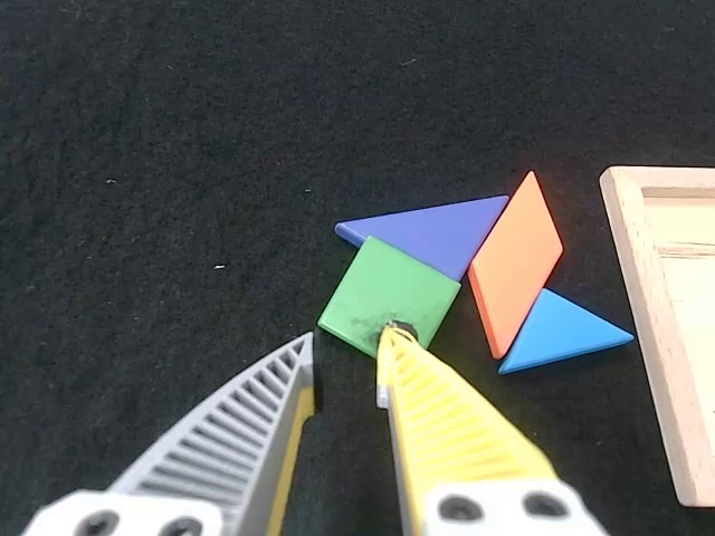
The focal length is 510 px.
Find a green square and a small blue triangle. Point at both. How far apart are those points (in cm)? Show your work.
Green square: at (385, 285), depth ≈ 16.2 cm
Small blue triangle: at (560, 329), depth ≈ 16.7 cm
Gap across the image ≈ 5.9 cm
Depth gap = 16.7 - 16.2 = 0.5 cm
Distance = √(gap across the image² + depth gap²) = √(5.9² + 0.5²) = 5.9 cm
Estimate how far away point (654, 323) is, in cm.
17.4
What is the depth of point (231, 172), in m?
0.19
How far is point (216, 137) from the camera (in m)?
0.20
